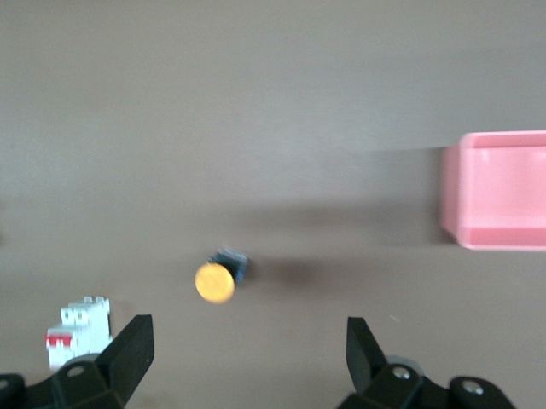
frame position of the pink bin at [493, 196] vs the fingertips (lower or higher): higher
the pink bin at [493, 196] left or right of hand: right
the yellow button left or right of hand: left
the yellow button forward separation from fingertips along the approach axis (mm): 162
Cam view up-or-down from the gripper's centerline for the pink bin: up
